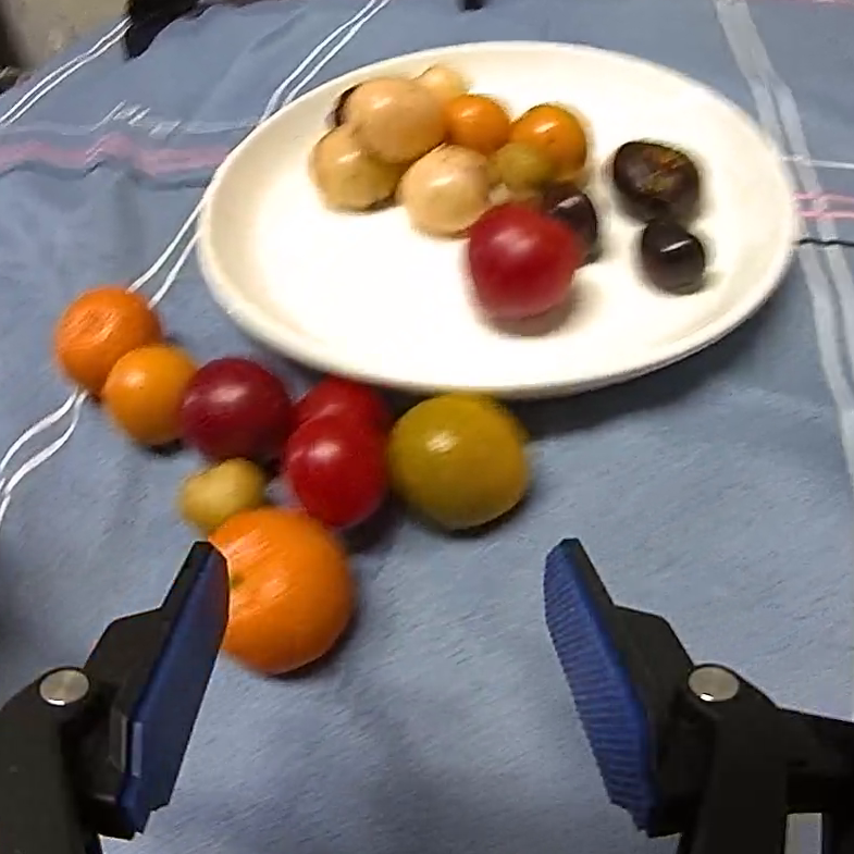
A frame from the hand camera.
To push the round red apple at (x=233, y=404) off the farther of the photo's left and right edges, which side of it do I poke, right or left?
left
After a vertical flip (top swapped with bottom), which half of the image would the round red apple be in, left or right?
left
Cropping in from just one edge, from which edge, top or bottom, would the small orange fruit at (x=293, y=590) survive longer than the round red apple?
top
